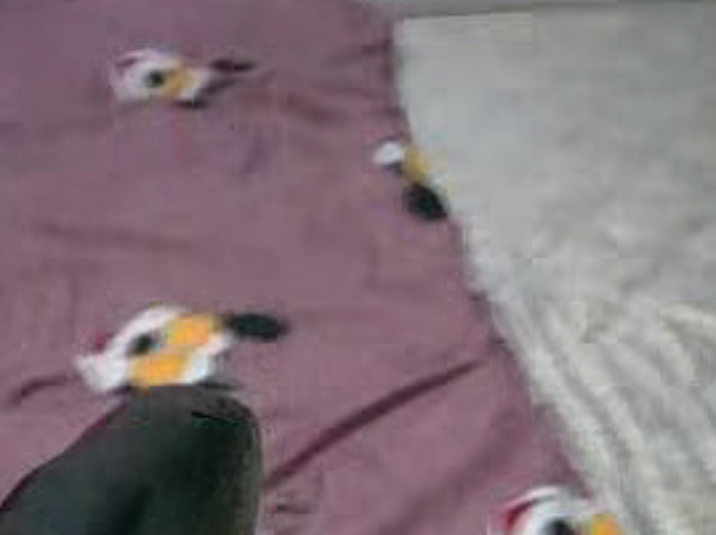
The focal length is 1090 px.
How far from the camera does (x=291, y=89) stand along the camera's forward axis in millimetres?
1101

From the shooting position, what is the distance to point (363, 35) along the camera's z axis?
1.19 m

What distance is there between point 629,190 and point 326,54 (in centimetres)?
36.9

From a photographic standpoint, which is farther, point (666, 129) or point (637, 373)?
point (666, 129)

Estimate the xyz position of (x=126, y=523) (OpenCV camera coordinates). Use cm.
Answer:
(-1.5, 1.7, 7.5)

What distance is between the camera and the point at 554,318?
77.5cm

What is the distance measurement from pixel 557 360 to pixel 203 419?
655 mm

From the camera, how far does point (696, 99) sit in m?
1.12

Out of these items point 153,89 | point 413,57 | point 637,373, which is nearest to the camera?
point 637,373

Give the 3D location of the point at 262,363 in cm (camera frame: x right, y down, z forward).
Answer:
(-6.0, 6.3, 72.0)

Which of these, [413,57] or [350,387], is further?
[413,57]

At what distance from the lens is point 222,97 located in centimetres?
110.4

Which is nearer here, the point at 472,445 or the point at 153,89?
the point at 472,445

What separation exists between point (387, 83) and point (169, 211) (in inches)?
12.38

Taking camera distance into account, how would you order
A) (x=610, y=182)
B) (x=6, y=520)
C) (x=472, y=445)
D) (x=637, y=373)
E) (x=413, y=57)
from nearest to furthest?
(x=6, y=520) < (x=472, y=445) < (x=637, y=373) < (x=610, y=182) < (x=413, y=57)

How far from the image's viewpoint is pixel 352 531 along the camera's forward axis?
569 mm

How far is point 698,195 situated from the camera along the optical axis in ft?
3.05

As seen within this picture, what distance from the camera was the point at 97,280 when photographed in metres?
0.83

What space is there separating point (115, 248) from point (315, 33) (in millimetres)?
413

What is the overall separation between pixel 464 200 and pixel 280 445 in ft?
1.23

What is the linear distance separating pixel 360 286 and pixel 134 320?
156 millimetres

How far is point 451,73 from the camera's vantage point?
48.12 inches

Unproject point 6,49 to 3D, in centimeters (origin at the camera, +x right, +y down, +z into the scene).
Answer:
(-32.8, -20.4, 113.6)
